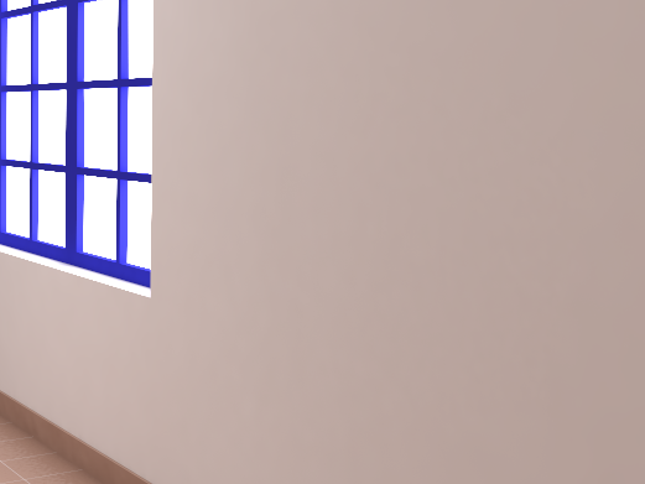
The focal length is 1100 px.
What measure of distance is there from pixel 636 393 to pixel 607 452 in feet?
0.46

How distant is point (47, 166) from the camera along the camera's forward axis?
177 inches

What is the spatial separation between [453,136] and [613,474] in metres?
0.76

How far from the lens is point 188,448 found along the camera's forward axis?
343 cm

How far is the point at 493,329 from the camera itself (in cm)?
236

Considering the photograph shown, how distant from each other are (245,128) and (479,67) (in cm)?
92

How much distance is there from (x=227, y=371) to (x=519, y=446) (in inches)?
44.4

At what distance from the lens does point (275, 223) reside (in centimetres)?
298

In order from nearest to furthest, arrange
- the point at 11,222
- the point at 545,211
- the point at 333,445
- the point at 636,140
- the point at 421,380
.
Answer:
1. the point at 636,140
2. the point at 545,211
3. the point at 421,380
4. the point at 333,445
5. the point at 11,222

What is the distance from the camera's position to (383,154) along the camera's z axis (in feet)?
8.56

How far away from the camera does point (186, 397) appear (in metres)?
3.43

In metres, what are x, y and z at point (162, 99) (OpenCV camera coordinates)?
(-0.51, -0.45, 3.46)

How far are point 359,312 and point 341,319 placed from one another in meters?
0.08

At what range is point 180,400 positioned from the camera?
3461mm

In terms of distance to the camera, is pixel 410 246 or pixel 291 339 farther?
pixel 291 339

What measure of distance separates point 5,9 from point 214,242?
7.32 feet

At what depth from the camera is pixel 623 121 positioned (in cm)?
206

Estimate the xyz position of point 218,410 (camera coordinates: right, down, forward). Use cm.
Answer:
(-31, 50, 328)

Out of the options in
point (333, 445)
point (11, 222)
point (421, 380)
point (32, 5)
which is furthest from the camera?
point (11, 222)

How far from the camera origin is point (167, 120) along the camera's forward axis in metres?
3.44

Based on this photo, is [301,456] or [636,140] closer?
[636,140]

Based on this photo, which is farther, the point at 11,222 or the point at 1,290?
the point at 11,222

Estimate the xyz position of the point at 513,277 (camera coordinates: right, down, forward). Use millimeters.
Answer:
(387, 71, 2305)
